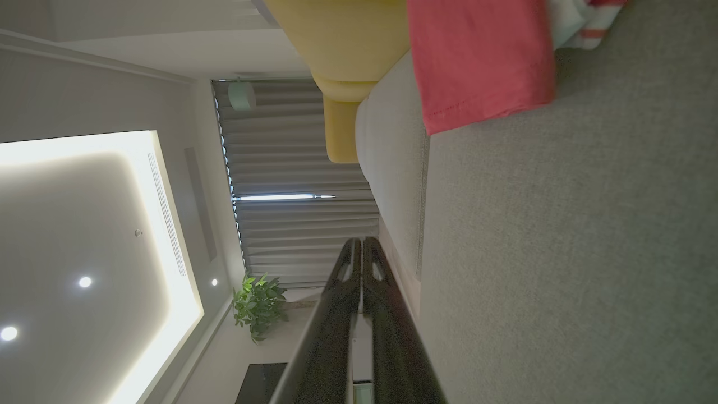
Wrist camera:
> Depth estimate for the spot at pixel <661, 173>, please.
roughly 9.7 centimeters
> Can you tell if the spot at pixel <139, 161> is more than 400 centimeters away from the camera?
no
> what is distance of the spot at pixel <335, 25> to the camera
roughly 55.9 centimeters
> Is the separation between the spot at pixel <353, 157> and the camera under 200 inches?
yes
